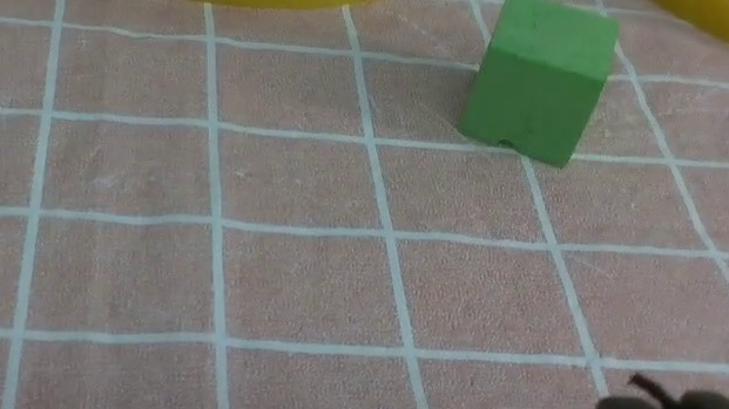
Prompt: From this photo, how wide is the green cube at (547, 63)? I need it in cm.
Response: The width across the green cube at (547, 63) works out to 3.5 cm.

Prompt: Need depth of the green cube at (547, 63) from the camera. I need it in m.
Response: Seen from the camera, the green cube at (547, 63) lies at a depth of 0.309 m.

